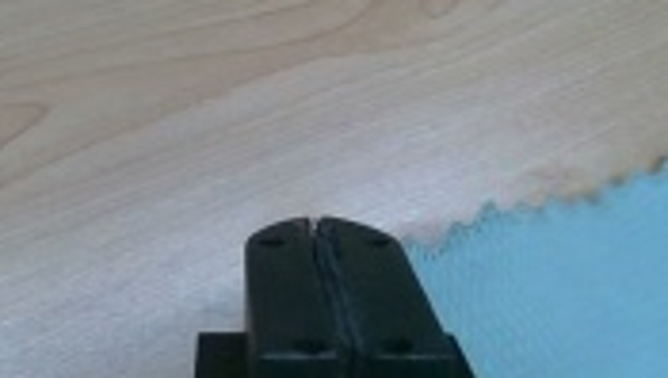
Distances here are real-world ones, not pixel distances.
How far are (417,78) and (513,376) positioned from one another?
3.01 inches

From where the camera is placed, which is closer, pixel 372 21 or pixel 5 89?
pixel 5 89

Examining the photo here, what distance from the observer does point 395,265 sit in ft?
0.325

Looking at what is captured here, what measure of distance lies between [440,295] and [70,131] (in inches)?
3.50

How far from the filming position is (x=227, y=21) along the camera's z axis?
20.6 cm

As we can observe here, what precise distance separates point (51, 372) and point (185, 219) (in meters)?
0.043

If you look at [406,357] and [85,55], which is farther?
[85,55]

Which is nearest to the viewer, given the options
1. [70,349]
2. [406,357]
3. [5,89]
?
[406,357]

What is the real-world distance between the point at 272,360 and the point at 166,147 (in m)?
0.113

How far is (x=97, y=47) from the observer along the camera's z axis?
0.635 feet

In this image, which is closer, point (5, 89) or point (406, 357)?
point (406, 357)

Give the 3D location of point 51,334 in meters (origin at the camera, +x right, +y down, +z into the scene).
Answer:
(-0.056, 0.029, 0.157)

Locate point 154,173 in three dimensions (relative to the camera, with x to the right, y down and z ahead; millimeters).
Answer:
(-40, -3, 180)

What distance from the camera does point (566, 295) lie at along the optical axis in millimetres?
188

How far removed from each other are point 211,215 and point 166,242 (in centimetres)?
1.2

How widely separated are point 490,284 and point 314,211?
0.041 metres

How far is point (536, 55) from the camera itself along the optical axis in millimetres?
222

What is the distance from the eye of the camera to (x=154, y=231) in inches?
6.82

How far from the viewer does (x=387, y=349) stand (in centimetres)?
8.2

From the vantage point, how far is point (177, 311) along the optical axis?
0.166 meters

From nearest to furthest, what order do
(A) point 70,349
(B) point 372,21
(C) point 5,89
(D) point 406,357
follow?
(D) point 406,357 < (A) point 70,349 < (C) point 5,89 < (B) point 372,21

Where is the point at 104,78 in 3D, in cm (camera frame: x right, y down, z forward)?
(-5.3, -2.6, 19.0)

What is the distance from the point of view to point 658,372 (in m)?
0.184
